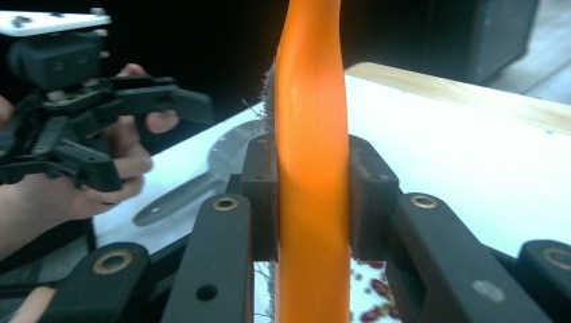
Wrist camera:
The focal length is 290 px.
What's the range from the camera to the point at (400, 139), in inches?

15.1 in.

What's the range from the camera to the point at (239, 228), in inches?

2.5 in.

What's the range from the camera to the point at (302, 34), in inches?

3.0 in.

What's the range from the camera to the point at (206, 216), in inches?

2.7 in.

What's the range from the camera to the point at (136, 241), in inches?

13.6 in.

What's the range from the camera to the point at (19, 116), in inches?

8.3 in.

